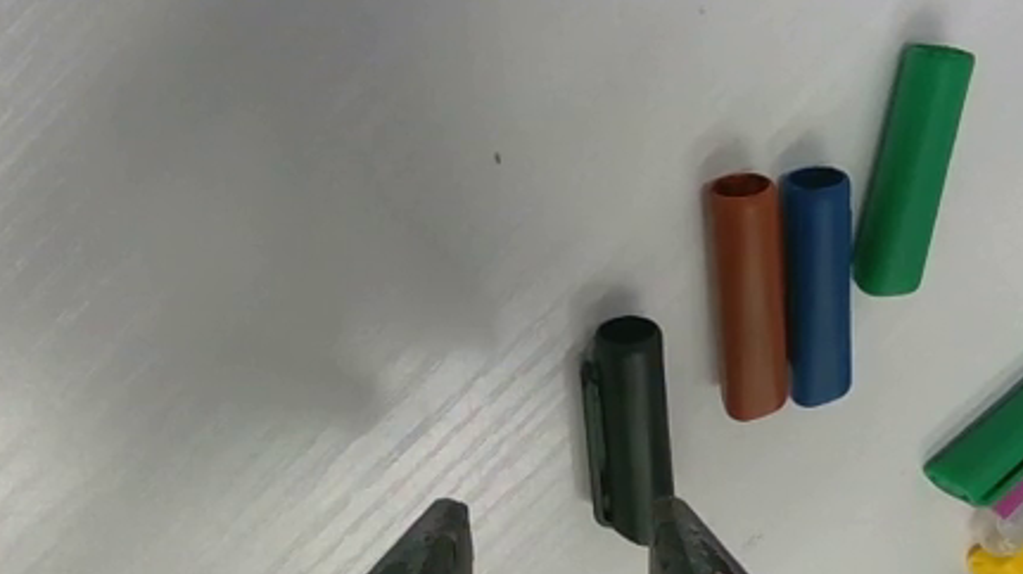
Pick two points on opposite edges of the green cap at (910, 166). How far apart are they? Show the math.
Actual span ≈ 4.2 cm
Endpoints: (880, 294), (940, 45)
Span in pixels = sqrt((940 - 880)^2 + (294 - 45)^2) = 256 px
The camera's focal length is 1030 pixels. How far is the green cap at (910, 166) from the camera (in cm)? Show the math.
Distance from the camera = focal length * actual span / span in pixels = 1030 * 4.2 / 256 = 16.9 cm
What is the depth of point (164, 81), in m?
0.122
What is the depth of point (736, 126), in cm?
16.2
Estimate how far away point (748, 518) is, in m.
0.207
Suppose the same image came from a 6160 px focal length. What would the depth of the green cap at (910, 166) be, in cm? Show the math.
Distance from the camera = focal length * actual span / span in pixels = 6160 * 4.2 / 256 = 101.1 cm
